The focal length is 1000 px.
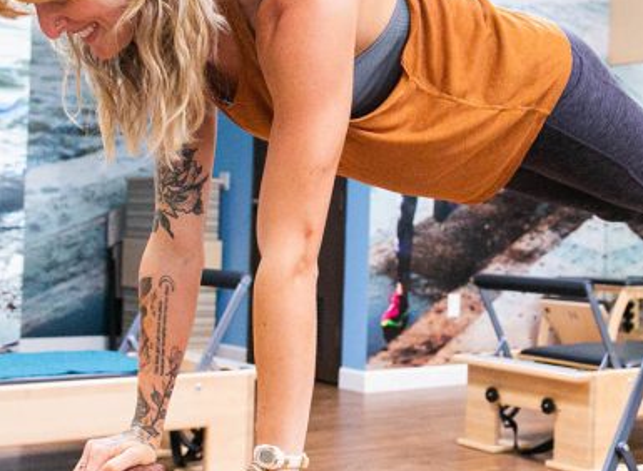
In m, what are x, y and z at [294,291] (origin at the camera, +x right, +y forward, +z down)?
(-0.03, 1.03, 0.06)

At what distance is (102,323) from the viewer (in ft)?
22.7

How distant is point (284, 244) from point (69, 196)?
19.4 feet

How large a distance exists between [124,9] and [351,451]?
10.0ft

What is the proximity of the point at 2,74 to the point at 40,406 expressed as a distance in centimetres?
182

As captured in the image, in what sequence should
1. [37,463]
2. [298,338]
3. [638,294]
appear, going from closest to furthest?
[298,338] → [37,463] → [638,294]

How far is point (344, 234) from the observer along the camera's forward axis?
571 centimetres

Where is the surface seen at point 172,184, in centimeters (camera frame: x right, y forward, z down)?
(-21, 145, -7)

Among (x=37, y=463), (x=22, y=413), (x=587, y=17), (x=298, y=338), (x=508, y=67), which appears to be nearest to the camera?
(x=298, y=338)

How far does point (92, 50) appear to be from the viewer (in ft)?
4.02

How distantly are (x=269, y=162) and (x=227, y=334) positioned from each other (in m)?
5.70

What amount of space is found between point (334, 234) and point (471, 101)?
450cm

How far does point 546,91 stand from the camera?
4.62 ft

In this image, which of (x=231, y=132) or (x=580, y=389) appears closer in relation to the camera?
(x=580, y=389)

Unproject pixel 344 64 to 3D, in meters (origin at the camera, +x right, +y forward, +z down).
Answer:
(0.03, 1.07, -0.18)

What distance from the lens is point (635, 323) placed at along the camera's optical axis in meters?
5.51

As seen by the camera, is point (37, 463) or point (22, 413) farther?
point (37, 463)

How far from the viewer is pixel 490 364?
4.09 meters

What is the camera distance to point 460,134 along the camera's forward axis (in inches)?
52.5

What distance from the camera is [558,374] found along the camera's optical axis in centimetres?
374

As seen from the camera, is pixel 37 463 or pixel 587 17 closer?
pixel 37 463

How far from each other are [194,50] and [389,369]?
460 cm

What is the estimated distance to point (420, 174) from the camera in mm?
1395
